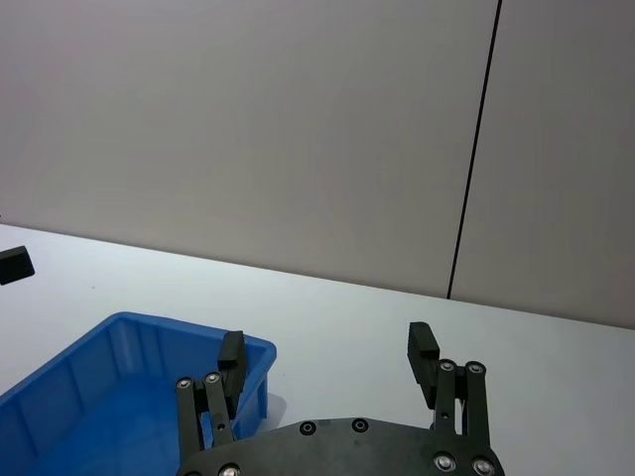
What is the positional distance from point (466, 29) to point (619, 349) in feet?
1.38

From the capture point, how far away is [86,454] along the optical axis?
1.069 feet

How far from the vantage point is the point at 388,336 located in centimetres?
48.3

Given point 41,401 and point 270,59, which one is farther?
point 270,59

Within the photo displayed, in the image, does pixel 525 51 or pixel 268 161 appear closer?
pixel 525 51

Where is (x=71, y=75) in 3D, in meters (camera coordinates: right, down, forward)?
(-0.386, -0.257, 0.611)

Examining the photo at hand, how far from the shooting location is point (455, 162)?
49.7 cm

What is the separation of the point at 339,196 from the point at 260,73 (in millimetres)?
201

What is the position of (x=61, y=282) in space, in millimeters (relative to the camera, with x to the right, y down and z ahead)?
(-382, 66, 580)

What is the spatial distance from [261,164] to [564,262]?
1.417 feet

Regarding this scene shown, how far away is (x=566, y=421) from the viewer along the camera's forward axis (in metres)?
0.37

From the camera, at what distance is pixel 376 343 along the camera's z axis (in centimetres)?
47.2

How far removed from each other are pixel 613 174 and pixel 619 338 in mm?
207

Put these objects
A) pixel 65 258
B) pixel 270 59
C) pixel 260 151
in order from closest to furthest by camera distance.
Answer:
pixel 270 59 < pixel 260 151 < pixel 65 258

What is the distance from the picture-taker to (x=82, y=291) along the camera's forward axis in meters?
0.56

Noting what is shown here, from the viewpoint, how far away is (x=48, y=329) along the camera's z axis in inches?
18.95

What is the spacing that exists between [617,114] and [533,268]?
20.2 centimetres

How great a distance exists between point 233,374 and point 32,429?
0.28m

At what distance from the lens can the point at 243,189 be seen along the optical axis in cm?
60.3

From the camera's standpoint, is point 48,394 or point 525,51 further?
point 525,51

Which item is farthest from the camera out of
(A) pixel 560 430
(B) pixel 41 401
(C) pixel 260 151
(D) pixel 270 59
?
(C) pixel 260 151

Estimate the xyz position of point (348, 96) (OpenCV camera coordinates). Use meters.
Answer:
(0.043, -0.185, 0.507)

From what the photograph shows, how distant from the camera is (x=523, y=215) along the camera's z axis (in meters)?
0.49
